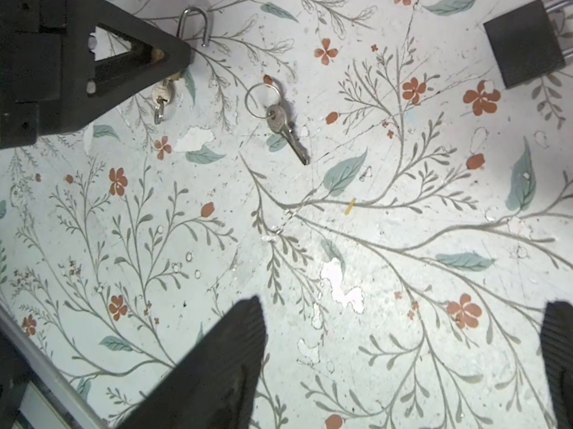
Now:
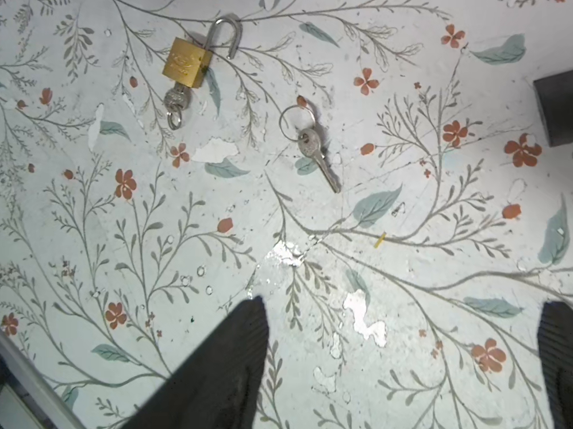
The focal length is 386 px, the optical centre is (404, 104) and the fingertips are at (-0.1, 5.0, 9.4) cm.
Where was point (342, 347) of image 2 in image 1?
[322, 317]
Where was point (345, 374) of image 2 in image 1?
[327, 344]
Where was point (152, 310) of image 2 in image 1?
[149, 299]
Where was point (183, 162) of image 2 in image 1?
[166, 154]
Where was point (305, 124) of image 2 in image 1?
[272, 101]
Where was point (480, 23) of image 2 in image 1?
out of view
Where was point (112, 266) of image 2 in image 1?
[112, 260]
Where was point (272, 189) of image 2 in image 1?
[247, 169]
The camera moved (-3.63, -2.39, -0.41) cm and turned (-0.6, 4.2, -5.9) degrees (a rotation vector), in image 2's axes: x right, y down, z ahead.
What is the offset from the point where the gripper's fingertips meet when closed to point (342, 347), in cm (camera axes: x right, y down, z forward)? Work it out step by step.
In image 1: (322, 317)
Lens distortion: small
With the camera's turn undone = (322, 317) rotated by (0.6, -4.2, 5.9) degrees = (271, 305)
Shift in x = 271 - 342 = -71 px
Pixels from centre = 271 - 404 = -133 px
Depth = (focal length * move right - pixels from centre * move ahead) / shift = (386 * (-3.63) - (-133) * (-0.41)) / (-71) = (-1401.18 - 54.53) / (-71) = -1455.71 / (-71) = 20.5 cm
Right of the camera ~ -3.3 cm
Down from the camera ~ 12.2 cm
Offset = (right, down, depth) - fingertips = (-3.3, 12.2, 20.5) - (-0.1, 5.0, 9.4) = (-3.2, 7.2, 11.1) cm
Would the fingertips close on that exact spot? no
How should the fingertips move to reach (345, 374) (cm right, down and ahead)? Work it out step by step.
In image 1: (327, 344)
Lens distortion: small
With the camera's turn undone = (327, 344) rotated by (0.6, -4.2, 5.9) degrees = (273, 332)
Shift in x = 273 - 345 = -72 px
Pixels from centre = 273 - 404 = -131 px
Depth = (focal length * move right - pixels from centre * move ahead) / shift = (386 * (-3.63) - (-131) * (-0.41)) / (-72) = (-1401.18 - 53.71) / (-72) = -1454.89 / (-72) = 20.2 cm
Right of the camera ~ -3.1 cm
Down from the camera ~ 13.3 cm
Offset = (right, down, depth) - fingertips = (-3.1, 13.3, 20.2) - (-0.1, 5.0, 9.4) = (-3.0, 8.3, 10.8) cm
Would the fingertips close on that exact spot? no
